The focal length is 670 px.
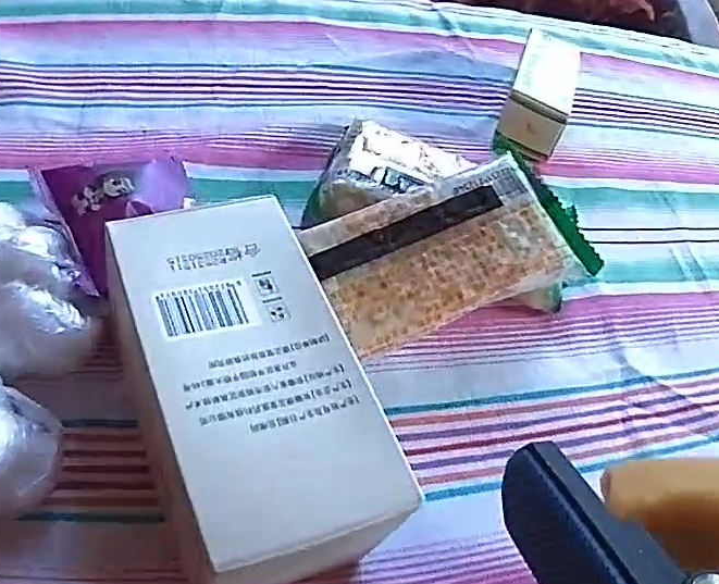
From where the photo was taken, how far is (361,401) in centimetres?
15.7

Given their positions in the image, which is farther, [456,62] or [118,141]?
[456,62]

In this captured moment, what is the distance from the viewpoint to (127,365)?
182 millimetres

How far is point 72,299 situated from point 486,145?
8.25 inches

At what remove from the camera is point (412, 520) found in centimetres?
19.6

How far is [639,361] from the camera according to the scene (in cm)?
25.6

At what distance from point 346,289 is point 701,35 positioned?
21.22 inches

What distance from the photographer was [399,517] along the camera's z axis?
0.147 m

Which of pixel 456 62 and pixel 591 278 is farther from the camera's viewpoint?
pixel 456 62

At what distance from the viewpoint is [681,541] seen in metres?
0.158

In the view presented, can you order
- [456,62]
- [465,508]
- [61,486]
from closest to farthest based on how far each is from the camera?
[61,486] < [465,508] < [456,62]

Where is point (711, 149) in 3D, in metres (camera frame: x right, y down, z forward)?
(0.225, -0.082, 0.371)

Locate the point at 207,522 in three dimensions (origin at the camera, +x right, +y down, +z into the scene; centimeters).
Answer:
(-3.0, 4.8, 12.9)

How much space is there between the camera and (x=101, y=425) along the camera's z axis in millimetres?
187

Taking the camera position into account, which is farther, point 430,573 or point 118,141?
point 118,141

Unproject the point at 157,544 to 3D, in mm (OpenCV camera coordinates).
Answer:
(-53, 71, 171)

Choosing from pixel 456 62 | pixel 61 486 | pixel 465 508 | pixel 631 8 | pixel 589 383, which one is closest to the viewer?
pixel 61 486

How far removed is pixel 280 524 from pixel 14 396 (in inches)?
3.08

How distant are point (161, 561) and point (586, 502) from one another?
0.396 feet

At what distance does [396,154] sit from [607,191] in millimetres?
121

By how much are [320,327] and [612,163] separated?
23.1 centimetres

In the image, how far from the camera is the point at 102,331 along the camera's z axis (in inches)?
7.35

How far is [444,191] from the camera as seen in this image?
231mm
